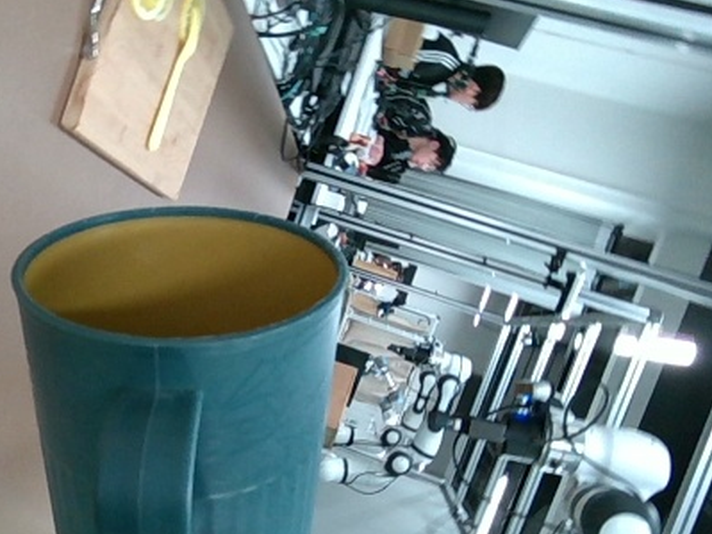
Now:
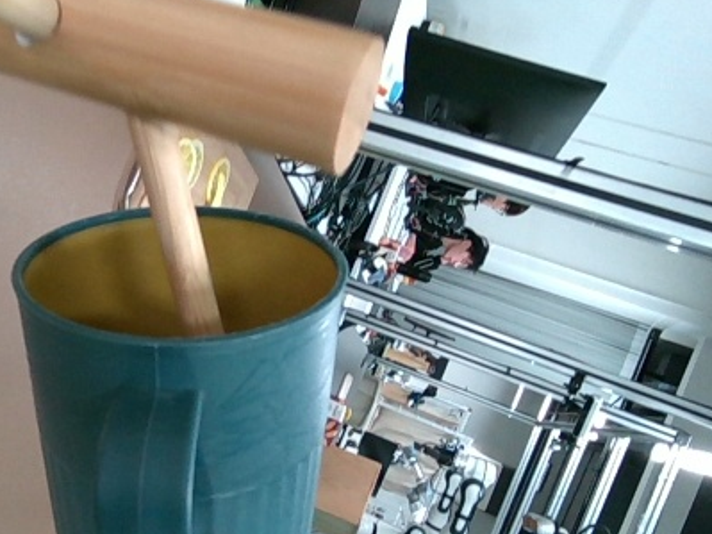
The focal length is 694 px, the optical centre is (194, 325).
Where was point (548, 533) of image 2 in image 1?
[544, 395]
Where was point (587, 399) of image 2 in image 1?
[570, 274]
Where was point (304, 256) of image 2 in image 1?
moved
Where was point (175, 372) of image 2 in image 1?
moved
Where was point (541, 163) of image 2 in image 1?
out of view
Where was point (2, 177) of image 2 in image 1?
out of view
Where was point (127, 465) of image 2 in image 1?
moved
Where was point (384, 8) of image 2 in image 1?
out of view
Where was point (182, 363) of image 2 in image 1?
moved
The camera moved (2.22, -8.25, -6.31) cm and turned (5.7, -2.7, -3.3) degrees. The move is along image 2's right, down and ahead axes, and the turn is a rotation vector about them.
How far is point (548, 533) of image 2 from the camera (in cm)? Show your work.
Same point in image 1: (544, 395)
Lens distortion: small
With the camera's turn undone = (544, 395) rotated by (-5.7, 2.7, 3.3) degrees = (586, 490)
Disparity in y = 490 - 533 = -43 px
Pixels from centre = 490 - 325 = 165 px
Depth = (focal length * move down - pixels from centre * move ahead) / disparity = (694 * (-8.25) - 165 * (-6.31)) / (-43) = (-5725.5 - (-1041.15)) / (-43) = -4684.35 / (-43) = 108.9 cm
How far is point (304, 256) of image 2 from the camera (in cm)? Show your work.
Same point in image 1: it moved, so can't triangulate
Depth ≈ 18.6 cm
